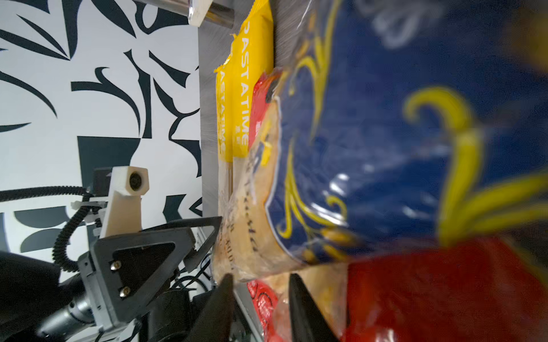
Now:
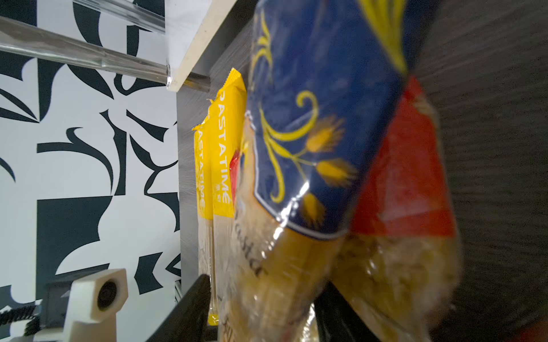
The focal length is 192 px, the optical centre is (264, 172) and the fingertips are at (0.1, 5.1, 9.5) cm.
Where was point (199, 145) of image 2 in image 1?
[220, 87]
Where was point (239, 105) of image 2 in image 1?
[265, 37]
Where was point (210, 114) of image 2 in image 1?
[233, 51]
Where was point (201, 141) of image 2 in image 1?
[223, 83]
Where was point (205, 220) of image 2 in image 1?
[225, 163]
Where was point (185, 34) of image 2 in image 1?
out of view
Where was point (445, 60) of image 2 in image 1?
out of view
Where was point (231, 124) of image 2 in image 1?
[254, 60]
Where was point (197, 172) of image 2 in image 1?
[218, 117]
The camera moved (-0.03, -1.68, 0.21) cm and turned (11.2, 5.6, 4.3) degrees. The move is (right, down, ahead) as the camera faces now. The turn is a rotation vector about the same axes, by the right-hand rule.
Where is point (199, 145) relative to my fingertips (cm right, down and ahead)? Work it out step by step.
Match in image 1: (220, 87)
Lens distortion: small, but non-square pixels can throw off triangulation
Depth ~ 30.2 cm
Right of the camera ~ -10.2 cm
Down from the camera ~ -4.0 cm
From the fingertips = (right, down, depth) - fingertips = (-10.2, -4.0, 30.2) - (0.1, 5.1, 9.5) = (-10.3, -9.1, 20.7) cm
Between the fingers? no
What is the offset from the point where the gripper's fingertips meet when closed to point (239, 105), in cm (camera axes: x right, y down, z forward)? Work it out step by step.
Match in image 1: (265, 37)
Lens distortion: small, but non-square pixels can throw off triangulation
Depth ~ 21.5 cm
Right of the camera ~ -2.7 cm
Down from the camera ~ -7.1 cm
From the fingertips = (right, down, depth) - fingertips = (-2.7, -7.1, 21.5) - (0.1, 5.1, 9.5) = (-2.8, -12.2, 12.0) cm
Between the fingers? no
